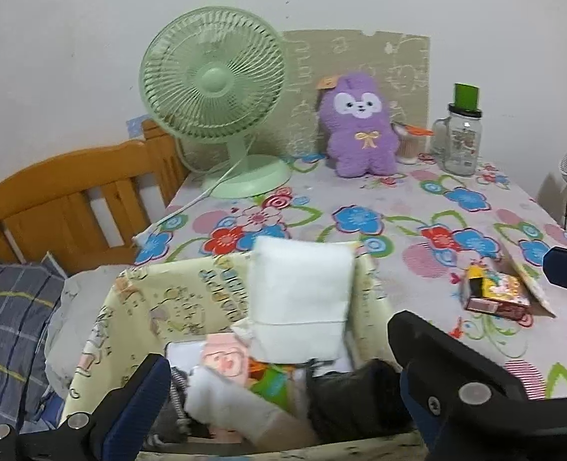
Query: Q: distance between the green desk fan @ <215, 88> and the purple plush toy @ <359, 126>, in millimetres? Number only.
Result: 269
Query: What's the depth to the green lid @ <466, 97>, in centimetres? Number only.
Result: 47.4
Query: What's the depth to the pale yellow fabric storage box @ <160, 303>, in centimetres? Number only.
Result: 24.0
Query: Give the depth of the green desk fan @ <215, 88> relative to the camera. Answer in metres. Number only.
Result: 0.389
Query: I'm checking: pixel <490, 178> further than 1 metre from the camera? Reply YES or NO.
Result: NO
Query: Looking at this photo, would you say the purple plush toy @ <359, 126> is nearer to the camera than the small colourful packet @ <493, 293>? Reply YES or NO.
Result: NO
